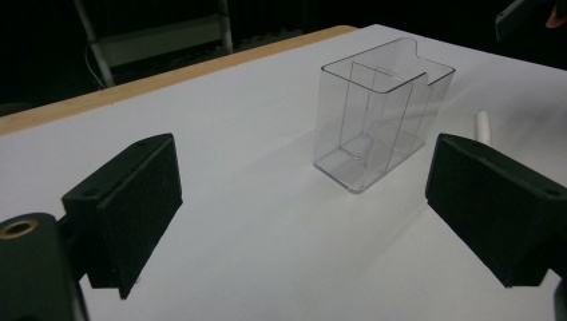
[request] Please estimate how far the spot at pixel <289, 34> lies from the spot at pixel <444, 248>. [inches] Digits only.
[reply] 106.4
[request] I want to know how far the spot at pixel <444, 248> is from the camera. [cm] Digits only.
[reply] 22.3
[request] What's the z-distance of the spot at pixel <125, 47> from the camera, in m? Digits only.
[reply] 1.544
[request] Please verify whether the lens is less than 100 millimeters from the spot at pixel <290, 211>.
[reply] no
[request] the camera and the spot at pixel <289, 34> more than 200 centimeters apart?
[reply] yes
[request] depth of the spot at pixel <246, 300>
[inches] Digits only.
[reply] 7.6
